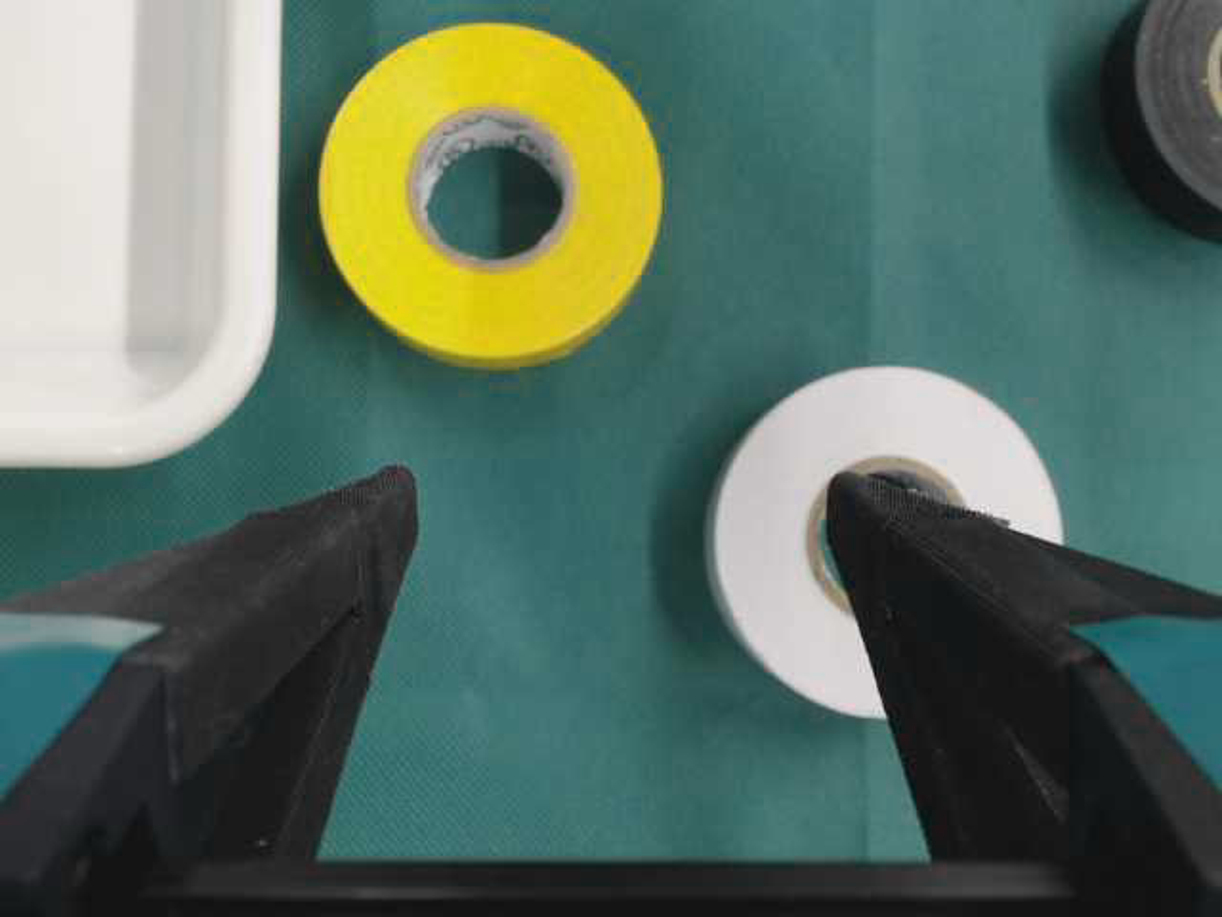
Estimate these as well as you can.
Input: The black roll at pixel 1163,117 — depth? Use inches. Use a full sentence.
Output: The black roll at pixel 1163,117 sits 10.6 in from the camera.
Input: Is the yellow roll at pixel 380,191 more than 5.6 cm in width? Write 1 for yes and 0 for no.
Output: 1
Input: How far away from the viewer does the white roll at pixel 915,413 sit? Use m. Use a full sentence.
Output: In camera coordinates, the white roll at pixel 915,413 has a depth of 0.263 m.
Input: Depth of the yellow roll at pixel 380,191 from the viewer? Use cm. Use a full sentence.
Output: The estimated depth of the yellow roll at pixel 380,191 from the camera is 26.0 cm.
